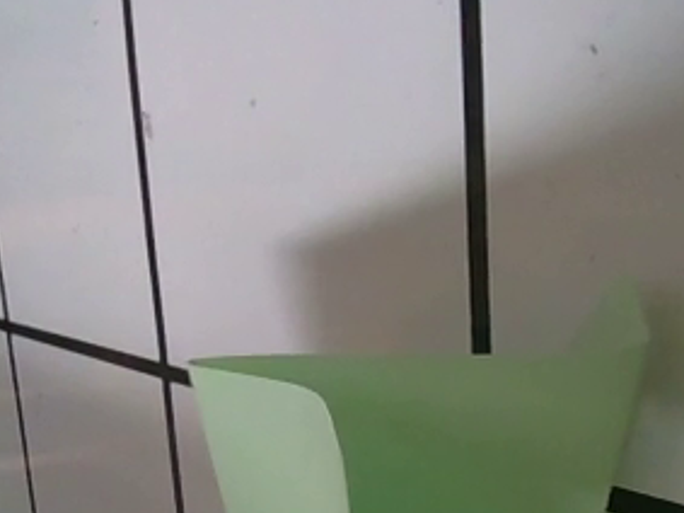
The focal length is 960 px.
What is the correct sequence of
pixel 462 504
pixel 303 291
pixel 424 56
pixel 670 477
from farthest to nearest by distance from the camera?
pixel 303 291 > pixel 424 56 > pixel 670 477 > pixel 462 504

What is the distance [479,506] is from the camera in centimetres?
9.7

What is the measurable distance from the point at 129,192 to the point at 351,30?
0.086 m

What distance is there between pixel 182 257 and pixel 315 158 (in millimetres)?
53

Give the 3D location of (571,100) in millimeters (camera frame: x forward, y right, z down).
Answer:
(126, 30, -20)

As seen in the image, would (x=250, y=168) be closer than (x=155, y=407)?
Yes

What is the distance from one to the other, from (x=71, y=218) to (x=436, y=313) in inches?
5.21

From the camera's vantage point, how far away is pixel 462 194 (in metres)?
0.142

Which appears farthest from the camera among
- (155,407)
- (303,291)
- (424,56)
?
(155,407)

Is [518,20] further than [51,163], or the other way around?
[51,163]

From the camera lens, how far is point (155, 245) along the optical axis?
21.7 centimetres

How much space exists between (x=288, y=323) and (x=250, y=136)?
3.6 centimetres

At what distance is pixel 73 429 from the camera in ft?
0.887

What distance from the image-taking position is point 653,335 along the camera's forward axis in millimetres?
120

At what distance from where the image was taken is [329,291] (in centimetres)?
17.0

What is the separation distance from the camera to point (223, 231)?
19.4cm

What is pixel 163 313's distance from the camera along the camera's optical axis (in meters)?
0.218

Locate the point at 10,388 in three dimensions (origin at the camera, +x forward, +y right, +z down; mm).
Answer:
(305, -107, 43)

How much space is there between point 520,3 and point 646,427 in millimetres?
58

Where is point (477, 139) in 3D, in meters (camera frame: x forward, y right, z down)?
(0.139, 0.019, -0.016)

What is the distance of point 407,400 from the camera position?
0.311 ft
